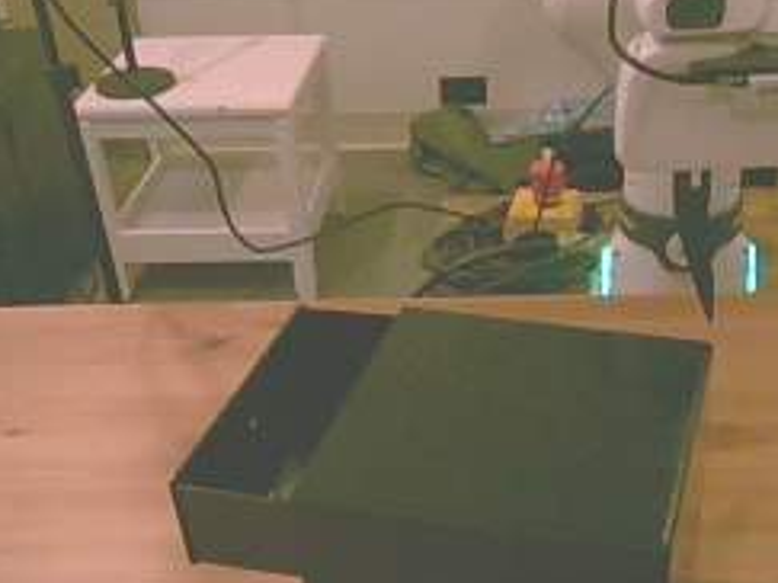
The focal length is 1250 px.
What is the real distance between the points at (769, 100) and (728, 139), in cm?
3.0
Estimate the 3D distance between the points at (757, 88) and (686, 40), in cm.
5.4
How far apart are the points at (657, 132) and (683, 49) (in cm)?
4.9
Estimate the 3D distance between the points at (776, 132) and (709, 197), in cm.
5.2
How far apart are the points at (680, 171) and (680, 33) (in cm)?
8.5
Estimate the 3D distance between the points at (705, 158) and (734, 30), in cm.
7.6
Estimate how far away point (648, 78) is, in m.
0.678
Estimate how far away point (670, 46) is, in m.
0.667
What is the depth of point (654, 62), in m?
0.671
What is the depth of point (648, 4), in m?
0.659
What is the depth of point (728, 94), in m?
0.689
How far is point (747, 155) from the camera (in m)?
0.701
